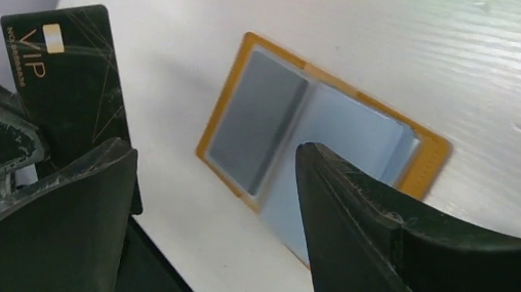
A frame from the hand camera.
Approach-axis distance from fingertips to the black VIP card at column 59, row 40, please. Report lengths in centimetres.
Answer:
4.7 cm forward.
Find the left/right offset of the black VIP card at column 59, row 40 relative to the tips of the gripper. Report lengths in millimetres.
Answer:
That's 61 mm to the left.
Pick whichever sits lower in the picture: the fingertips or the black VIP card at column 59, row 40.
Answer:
The fingertips are lower in the picture.
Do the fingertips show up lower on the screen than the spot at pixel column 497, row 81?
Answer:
Yes.
